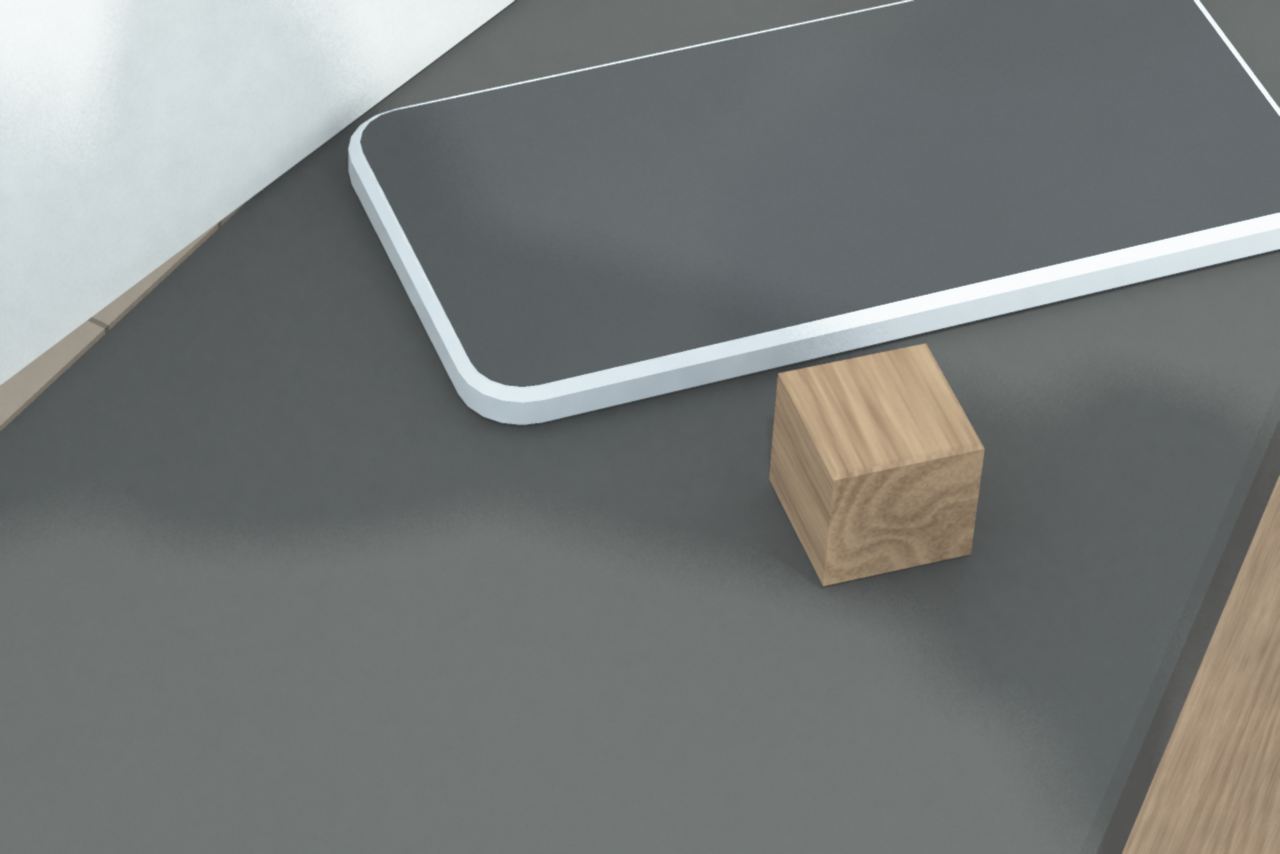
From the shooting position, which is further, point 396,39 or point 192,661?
point 396,39

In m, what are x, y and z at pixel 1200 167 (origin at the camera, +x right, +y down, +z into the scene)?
(0.096, -0.045, 0.762)

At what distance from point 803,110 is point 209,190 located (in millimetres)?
104

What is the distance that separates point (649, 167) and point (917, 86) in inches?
2.07

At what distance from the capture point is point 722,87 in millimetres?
772

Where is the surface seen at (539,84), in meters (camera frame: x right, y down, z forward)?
(-0.017, -0.060, 0.771)

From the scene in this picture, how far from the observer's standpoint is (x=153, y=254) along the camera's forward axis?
740mm

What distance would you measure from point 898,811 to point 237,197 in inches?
6.68

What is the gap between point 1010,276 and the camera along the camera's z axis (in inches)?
29.13

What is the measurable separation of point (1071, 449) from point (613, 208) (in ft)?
0.292

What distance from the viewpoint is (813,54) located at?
2.559 feet

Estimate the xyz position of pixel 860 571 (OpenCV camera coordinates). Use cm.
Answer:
(3.5, 2.3, 69.7)

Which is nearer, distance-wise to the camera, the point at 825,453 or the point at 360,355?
the point at 825,453

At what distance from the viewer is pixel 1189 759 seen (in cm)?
194.9

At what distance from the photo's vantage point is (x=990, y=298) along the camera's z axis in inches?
29.10

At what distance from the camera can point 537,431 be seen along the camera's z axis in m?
0.720

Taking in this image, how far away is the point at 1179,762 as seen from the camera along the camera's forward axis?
194.7 centimetres

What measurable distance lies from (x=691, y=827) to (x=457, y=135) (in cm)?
15.3

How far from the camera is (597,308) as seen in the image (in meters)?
0.730

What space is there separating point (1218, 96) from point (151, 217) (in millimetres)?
188

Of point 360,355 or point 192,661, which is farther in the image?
point 360,355
